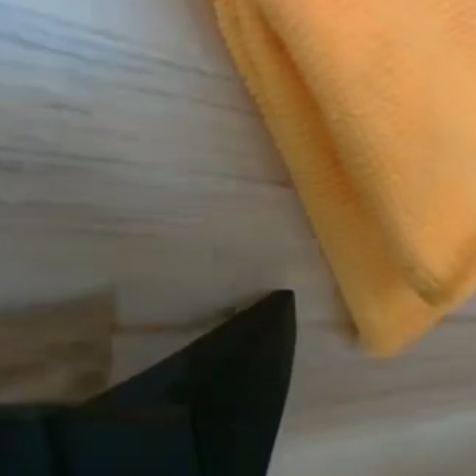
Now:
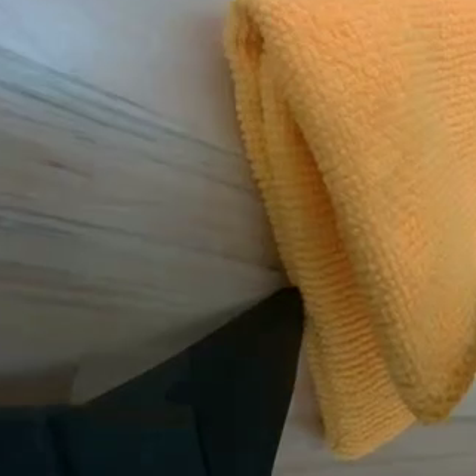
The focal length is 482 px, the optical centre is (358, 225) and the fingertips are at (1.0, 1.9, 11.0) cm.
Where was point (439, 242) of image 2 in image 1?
[438, 134]
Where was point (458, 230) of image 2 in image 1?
[457, 120]
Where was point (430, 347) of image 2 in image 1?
[436, 242]
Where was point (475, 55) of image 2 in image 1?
out of view
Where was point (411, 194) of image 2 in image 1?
[402, 86]
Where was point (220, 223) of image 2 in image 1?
[226, 145]
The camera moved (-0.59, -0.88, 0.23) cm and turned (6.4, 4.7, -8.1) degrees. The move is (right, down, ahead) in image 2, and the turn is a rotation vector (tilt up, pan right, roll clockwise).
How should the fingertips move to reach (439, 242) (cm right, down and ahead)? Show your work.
In image 1: (438, 134)
Lens distortion: small
Without the rotation = (438, 134) rotated by (-6.4, -4.7, 8.1) degrees = (405, 198)
Disparity in y = 198 - 242 = -44 px
Pixels from centre = 198 - 225 = -27 px
Depth = (focal length * move down - pixels from centre * move ahead) / disparity = (482 * (-0.88) - (-27) * 0.23) / (-44) = (-424.16 - (-6.21)) / (-44) = -417.95 / (-44) = 9.5 cm
Right of the camera = (x - centre x) * depth / focal length = (439 - 358) * 9.5 / 482 = 1.6 cm
Down from the camera = (y - centre y) * depth / focal length = (242 - 225) * 9.5 / 482 = 0.3 cm
Offset = (right, down, depth) - fingertips = (1.6, 0.3, 9.5) - (1.0, 1.9, 11.0) = (0.6, -1.6, -1.5) cm
Would the fingertips close on that exact spot? no
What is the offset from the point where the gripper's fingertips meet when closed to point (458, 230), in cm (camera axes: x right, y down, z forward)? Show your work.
In image 1: (457, 120)
Lens distortion: small
Without the rotation = (457, 120) rotated by (-6.4, -4.7, 8.1) degrees = (425, 188)
Disparity in y = 188 - 230 = -42 px
Pixels from centre = 188 - 225 = -37 px
Depth = (focal length * move down - pixels from centre * move ahead) / disparity = (482 * (-0.88) - (-37) * 0.23) / (-42) = (-424.16 - (-8.51)) / (-42) = -415.65 / (-42) = 9.9 cm
Right of the camera = (x - centre x) * depth / focal length = (458 - 358) * 9.9 / 482 = 2.1 cm
Down from the camera = (y - centre y) * depth / focal length = (230 - 225) * 9.9 / 482 = 0.1 cm
Offset = (right, down, depth) - fingertips = (2.1, 0.1, 9.9) - (1.0, 1.9, 11.0) = (1.1, -1.8, -1.1) cm
Would the fingertips close on that exact spot? no
